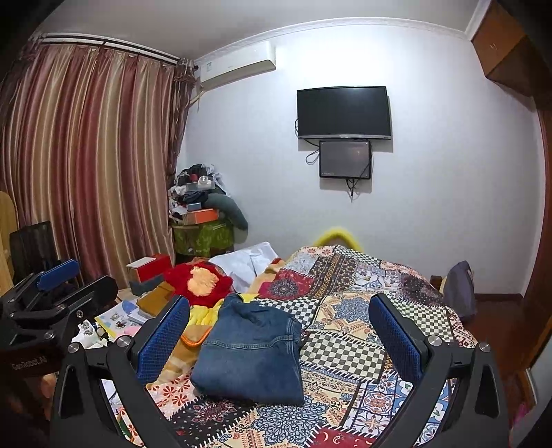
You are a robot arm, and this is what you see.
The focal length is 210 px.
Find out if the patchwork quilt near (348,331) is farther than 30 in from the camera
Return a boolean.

false

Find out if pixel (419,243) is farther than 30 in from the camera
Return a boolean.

true

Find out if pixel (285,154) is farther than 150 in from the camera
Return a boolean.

false

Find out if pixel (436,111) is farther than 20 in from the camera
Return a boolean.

true

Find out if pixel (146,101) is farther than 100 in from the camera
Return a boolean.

false

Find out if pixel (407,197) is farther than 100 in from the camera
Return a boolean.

false

